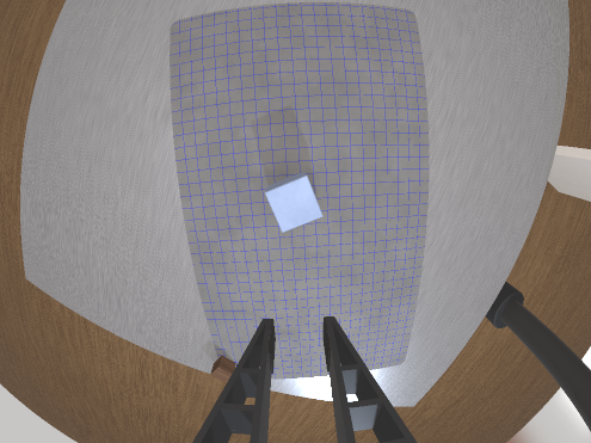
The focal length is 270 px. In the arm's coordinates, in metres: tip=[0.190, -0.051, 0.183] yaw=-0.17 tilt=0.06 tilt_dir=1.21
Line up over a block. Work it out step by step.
Block: at (293, 202)
Spot straight below the gripper: (292, 211)
Offset right in the image ≈ 0.001 m
Offset up in the image ≈ 0.010 m
Image right, in the arm's axes = (cos(yaw), sin(yaw)) = (cos(-0.17), sin(-0.17)) = (0.986, -0.169)
Image up, in the arm's axes = (-sin(yaw), cos(yaw)) = (0.169, 0.986)
Move = offset right × image right + offset up × image up = 0.001 × (0.986, -0.169) + 0.010 × (0.169, 0.986) = (0.003, 0.010) m
New position = tip + move = (0.190, -0.051) + (0.003, 0.010) = (0.193, -0.041) m
Length of the move = √(0.003² + 0.010²) = 0.010 m
Lined up before the move (within 0.02 m)? 0.010 < 0.02, so yes
